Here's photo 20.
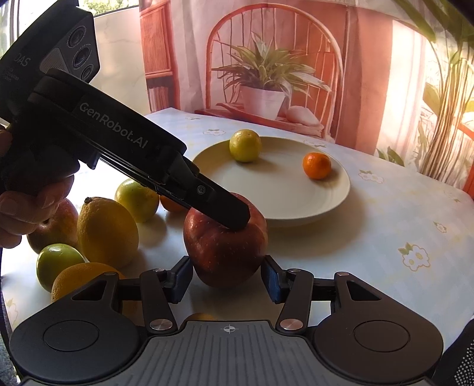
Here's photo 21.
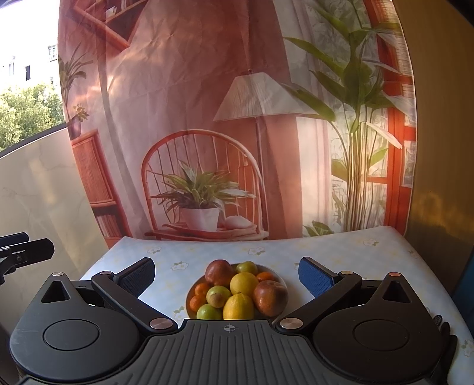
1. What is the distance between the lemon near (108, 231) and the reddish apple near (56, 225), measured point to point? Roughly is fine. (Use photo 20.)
6 cm.
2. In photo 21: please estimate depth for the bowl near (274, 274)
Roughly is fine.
43 cm.
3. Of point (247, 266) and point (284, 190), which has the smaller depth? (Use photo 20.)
Point (247, 266).
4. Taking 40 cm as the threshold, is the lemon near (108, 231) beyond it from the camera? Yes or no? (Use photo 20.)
No.
